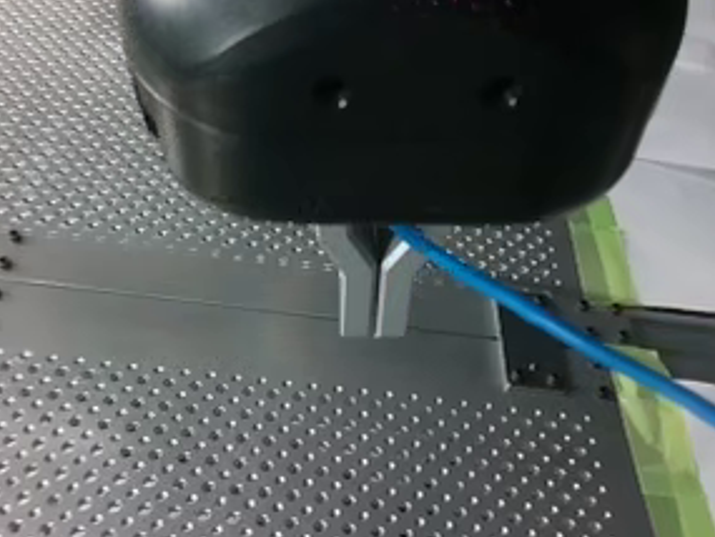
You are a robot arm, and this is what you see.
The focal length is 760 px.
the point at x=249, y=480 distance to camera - 54 cm
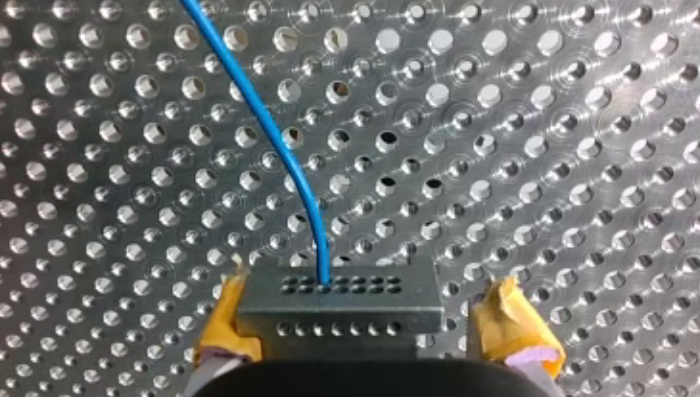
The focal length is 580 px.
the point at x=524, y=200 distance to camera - 24 cm
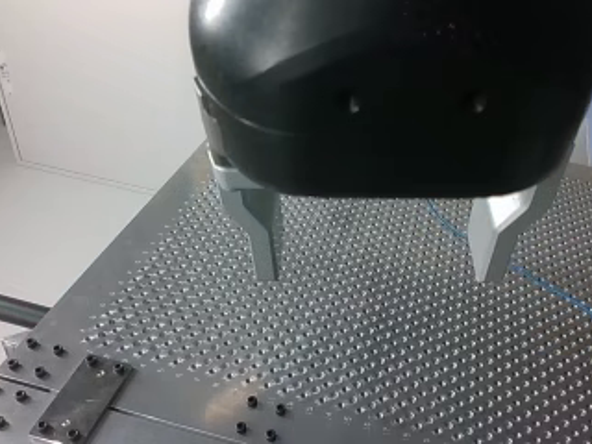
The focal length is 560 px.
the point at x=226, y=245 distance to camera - 77 cm
